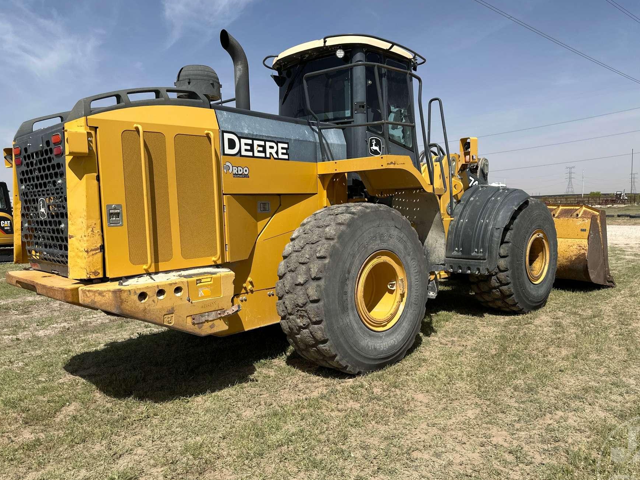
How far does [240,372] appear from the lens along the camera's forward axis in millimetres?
4533

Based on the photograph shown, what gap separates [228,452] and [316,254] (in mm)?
1590

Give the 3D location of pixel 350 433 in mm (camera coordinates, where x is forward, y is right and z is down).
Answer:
(3304, 206, 1289)

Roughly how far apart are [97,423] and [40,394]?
3.09ft

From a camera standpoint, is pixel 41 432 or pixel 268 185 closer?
pixel 41 432

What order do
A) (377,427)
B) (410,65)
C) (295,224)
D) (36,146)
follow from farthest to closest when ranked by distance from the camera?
1. (410,65)
2. (295,224)
3. (36,146)
4. (377,427)

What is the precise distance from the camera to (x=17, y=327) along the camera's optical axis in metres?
6.73

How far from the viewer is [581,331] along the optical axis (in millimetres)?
5453

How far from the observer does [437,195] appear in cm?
590

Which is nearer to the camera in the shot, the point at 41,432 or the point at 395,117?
the point at 41,432

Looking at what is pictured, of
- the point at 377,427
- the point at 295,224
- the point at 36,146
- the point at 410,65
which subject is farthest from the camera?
the point at 410,65

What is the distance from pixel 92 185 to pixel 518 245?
194 inches

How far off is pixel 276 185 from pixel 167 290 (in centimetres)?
143

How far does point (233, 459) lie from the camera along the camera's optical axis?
3.05 meters

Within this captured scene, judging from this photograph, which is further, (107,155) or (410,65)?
(410,65)

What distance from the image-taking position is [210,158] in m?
4.06

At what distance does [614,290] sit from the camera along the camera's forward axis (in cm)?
756

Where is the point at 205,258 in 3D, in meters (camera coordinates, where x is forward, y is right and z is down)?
(4.08, -0.92, 0.15)

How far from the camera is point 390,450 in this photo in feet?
10.1

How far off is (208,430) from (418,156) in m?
3.61

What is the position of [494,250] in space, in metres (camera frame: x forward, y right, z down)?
(5.92, 2.09, 0.12)

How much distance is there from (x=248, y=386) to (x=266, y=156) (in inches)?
78.4

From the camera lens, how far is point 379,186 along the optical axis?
5.49m
